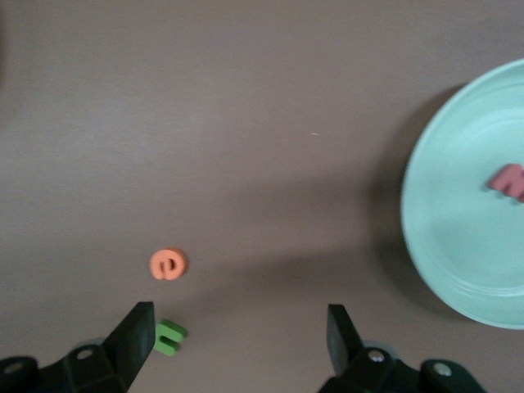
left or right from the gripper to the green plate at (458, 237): right
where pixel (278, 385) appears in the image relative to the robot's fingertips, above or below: below
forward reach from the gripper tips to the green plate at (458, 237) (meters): 0.086
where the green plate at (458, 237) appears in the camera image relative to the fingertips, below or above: above
